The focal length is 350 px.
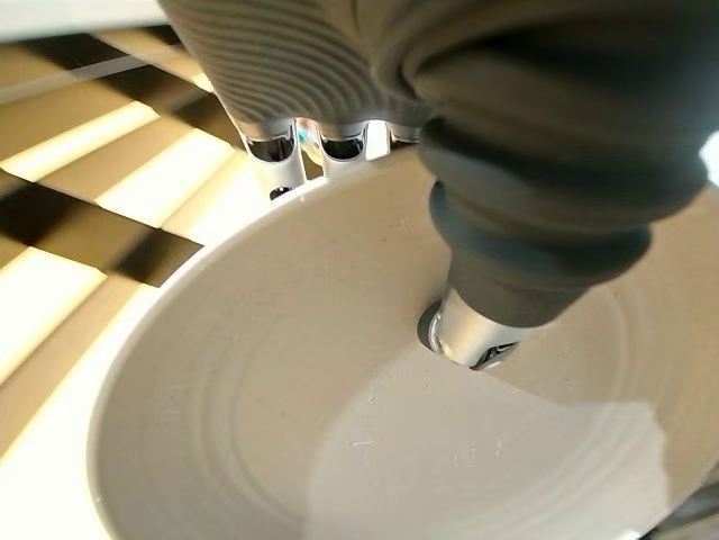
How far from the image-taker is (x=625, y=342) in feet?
0.472

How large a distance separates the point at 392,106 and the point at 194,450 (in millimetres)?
126

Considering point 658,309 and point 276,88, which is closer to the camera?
point 276,88

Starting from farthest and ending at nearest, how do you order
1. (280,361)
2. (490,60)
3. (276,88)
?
(280,361) > (276,88) > (490,60)

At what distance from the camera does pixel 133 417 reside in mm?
103

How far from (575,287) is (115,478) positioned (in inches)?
5.25

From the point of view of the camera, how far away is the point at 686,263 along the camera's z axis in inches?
4.64

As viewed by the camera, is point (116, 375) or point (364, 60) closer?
point (364, 60)

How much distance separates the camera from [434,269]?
4.58 inches

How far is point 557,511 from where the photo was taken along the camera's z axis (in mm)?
174

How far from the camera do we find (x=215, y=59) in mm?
74

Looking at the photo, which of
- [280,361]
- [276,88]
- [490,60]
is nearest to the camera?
[490,60]

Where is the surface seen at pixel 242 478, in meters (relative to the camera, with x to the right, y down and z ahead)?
(-0.049, 0.075, 0.140)

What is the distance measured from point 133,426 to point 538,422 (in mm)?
164

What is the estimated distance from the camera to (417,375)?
0.146 m

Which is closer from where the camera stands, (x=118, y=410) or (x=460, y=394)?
(x=118, y=410)

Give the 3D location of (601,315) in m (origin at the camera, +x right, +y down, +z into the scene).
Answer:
(0.093, 0.010, 0.138)

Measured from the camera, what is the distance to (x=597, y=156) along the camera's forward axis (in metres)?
0.050

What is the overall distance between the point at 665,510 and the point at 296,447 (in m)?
0.171

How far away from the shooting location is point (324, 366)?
0.438ft

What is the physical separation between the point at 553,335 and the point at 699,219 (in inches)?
2.36

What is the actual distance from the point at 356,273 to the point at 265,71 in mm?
58

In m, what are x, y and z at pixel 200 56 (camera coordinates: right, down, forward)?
(-0.036, -0.051, 0.076)
